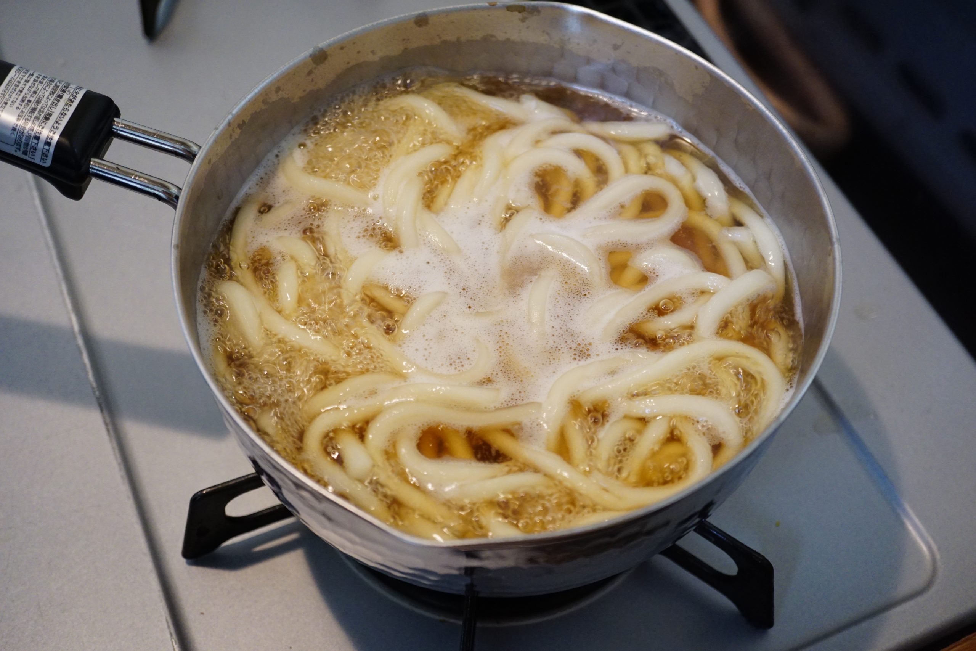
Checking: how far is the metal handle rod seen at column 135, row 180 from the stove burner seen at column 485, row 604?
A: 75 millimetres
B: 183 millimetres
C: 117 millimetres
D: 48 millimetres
B
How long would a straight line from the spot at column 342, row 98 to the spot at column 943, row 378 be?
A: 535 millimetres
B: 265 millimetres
B
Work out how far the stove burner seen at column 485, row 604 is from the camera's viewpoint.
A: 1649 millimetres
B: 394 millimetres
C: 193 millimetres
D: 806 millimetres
B
